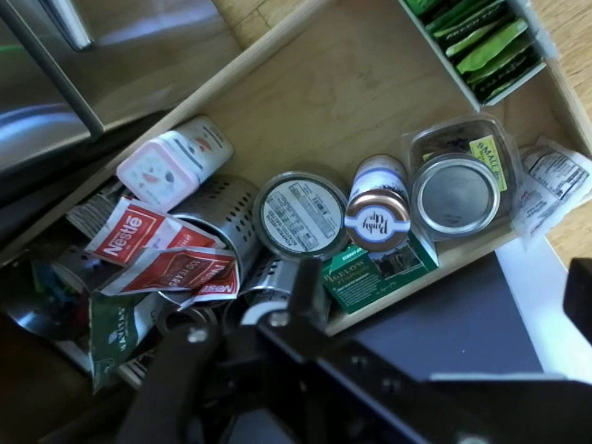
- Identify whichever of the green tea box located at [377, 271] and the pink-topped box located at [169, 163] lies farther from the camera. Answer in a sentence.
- Measured from the camera, the farther of the green tea box located at [377, 271] and the pink-topped box located at [169, 163] is the green tea box.
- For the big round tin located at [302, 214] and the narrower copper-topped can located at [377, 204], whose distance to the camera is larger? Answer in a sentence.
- Comparing the big round tin located at [302, 214] with the narrower copper-topped can located at [377, 204], the object at greater depth is the big round tin.
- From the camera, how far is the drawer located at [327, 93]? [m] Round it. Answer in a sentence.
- The camera is separated from the drawer located at [327, 93] by 0.54 meters.
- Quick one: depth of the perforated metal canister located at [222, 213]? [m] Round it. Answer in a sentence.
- Along the camera's viewing axis, the perforated metal canister located at [222, 213] is 0.50 meters out.
